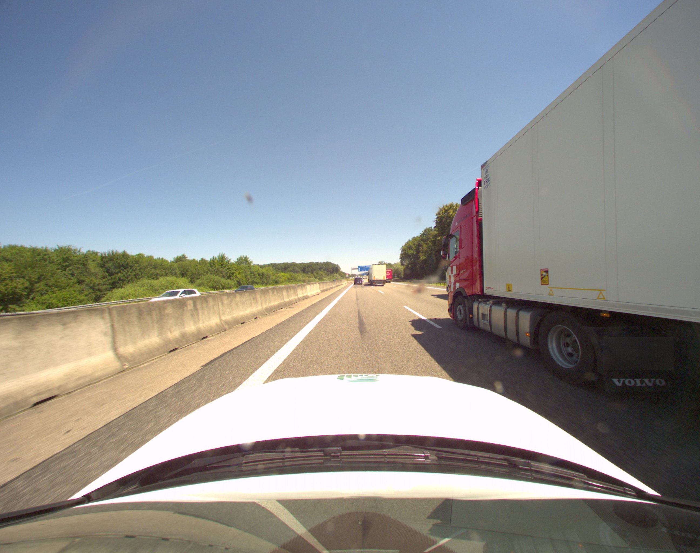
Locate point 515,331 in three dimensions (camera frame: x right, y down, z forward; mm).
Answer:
(3038, 1051, 4954)

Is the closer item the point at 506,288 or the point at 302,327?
the point at 506,288

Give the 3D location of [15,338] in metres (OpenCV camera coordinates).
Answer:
(-4.34, 0.80, 3.34)

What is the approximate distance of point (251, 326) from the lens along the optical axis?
28.9 ft

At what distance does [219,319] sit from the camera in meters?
8.12

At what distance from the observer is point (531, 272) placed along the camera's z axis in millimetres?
4324

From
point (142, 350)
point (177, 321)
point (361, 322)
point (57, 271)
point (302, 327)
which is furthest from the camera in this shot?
point (57, 271)

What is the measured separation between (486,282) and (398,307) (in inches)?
297

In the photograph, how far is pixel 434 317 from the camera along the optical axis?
974 cm

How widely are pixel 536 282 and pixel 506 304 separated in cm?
124

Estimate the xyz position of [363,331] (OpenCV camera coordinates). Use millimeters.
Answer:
(257, 1595, 7432)

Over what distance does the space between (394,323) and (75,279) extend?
53488 mm

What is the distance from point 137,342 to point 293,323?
15.0ft

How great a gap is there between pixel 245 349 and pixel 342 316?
17.4 feet

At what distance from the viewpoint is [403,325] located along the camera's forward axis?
8.22 meters

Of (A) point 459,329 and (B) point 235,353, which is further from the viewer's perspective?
(A) point 459,329

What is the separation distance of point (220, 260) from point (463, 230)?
268 ft

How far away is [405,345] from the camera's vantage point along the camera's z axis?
19.0 feet

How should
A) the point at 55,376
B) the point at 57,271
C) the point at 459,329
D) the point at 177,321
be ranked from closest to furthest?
the point at 55,376 → the point at 177,321 → the point at 459,329 → the point at 57,271

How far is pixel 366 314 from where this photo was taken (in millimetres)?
10737

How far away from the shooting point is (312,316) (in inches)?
407

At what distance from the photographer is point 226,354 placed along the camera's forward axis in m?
5.31

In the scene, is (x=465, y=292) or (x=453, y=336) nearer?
(x=453, y=336)
